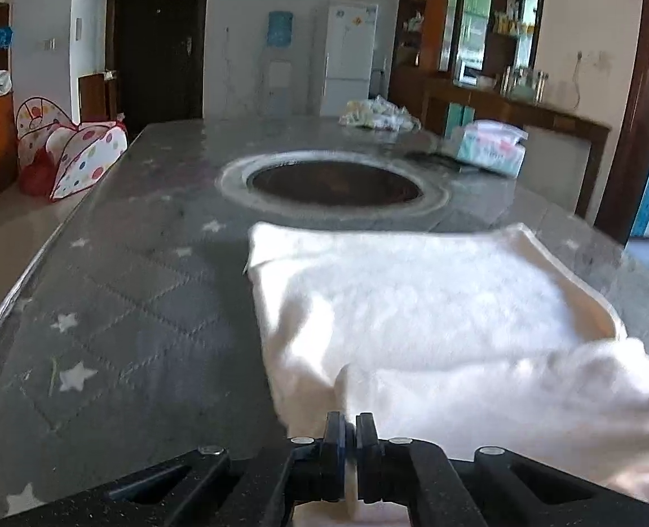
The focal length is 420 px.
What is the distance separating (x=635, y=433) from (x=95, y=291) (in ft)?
1.244

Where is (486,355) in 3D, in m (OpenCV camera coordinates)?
(0.102, 0.056, 0.245)

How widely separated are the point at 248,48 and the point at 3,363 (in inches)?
171.74

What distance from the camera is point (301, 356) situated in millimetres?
220

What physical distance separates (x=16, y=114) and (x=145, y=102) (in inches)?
58.76

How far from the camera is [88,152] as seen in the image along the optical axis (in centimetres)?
241.1

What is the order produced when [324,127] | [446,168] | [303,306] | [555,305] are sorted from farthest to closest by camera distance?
[324,127] → [446,168] → [555,305] → [303,306]

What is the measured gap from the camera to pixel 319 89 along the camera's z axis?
3.943 meters

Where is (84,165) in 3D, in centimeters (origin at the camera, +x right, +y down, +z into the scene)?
(-159.9, -70.0, 243.0)

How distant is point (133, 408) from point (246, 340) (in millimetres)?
83

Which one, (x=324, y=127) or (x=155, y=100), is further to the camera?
(x=155, y=100)

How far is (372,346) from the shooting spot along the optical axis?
0.245 meters

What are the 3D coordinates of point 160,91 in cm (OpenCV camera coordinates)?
(-172.8, -186.2, 392.9)

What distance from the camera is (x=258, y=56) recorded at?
392.5cm

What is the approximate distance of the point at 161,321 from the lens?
0.865 ft

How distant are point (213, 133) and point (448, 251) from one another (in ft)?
2.069

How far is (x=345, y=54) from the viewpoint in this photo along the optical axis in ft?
12.236

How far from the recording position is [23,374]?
0.678 feet

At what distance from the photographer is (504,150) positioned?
0.663m

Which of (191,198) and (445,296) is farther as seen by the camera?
(191,198)

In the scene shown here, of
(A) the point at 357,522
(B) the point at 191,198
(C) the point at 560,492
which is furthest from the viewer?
(B) the point at 191,198

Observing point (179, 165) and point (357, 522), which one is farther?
point (179, 165)

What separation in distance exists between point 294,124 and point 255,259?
27.45 inches
